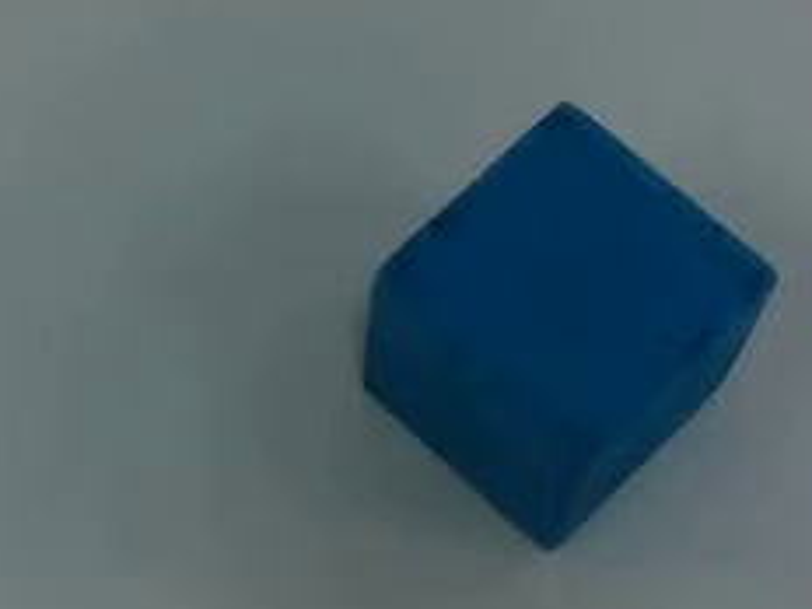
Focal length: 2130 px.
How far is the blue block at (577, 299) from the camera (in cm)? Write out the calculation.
True span ≈ 6.3 cm
Opposite edges: (431, 446), (684, 194)
Apparent span = √((684 - 431)² + (446 - 194)²) = 357 px
Distance from the camera = focal length · true span / apparent span = 2130 · 6.3 / 357 = 37.6 cm
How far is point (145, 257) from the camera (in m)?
0.416
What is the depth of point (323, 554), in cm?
39.3
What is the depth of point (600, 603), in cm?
38.8
